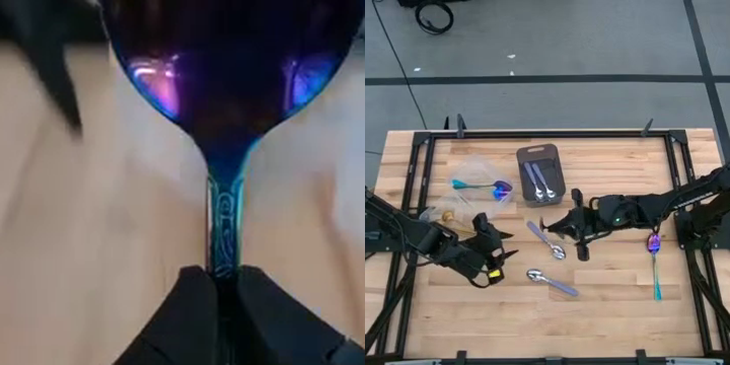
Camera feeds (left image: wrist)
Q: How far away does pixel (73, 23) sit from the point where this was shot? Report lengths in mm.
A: 523 millimetres.
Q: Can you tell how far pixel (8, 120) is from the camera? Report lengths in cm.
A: 44.6 centimetres.
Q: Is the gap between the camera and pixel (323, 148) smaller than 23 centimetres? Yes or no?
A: No.
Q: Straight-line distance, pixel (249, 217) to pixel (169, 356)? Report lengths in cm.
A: 31.1 centimetres.
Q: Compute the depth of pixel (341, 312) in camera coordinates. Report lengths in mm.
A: 322 millimetres.
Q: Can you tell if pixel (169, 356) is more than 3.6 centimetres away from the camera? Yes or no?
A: Yes.
